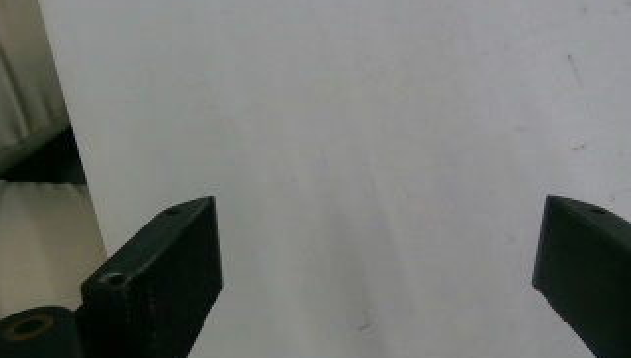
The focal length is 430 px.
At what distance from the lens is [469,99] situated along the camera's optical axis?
203 millimetres

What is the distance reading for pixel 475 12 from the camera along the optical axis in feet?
0.693

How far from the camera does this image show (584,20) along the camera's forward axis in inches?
8.14

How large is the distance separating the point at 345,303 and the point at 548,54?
0.154 metres

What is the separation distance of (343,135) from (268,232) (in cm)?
5.7

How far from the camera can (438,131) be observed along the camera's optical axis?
0.201 metres

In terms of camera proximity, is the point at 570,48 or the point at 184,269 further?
the point at 570,48

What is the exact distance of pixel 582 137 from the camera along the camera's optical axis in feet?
0.640

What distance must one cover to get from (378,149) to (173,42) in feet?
0.377

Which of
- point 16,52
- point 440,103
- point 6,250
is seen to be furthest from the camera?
point 16,52

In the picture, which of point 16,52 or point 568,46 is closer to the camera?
point 568,46

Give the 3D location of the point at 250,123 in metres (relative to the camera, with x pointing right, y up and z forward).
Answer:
(-0.031, 0.026, 0.208)

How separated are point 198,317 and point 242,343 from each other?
4.24 inches

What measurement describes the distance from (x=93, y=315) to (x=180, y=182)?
5.54 inches

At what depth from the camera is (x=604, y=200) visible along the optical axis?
0.189 m

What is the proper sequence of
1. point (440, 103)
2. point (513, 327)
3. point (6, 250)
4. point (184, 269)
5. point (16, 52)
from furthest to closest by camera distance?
1. point (16, 52)
2. point (6, 250)
3. point (440, 103)
4. point (513, 327)
5. point (184, 269)

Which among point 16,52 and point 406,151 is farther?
point 16,52

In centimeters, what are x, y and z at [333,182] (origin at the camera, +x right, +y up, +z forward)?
(0.9, -0.2, 19.9)

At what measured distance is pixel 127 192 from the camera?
0.205 meters

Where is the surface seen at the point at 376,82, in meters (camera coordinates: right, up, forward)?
(0.030, 0.046, 0.208)

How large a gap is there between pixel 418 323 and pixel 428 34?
0.137m

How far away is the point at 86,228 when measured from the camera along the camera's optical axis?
1.105 ft

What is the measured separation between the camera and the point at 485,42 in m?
0.208
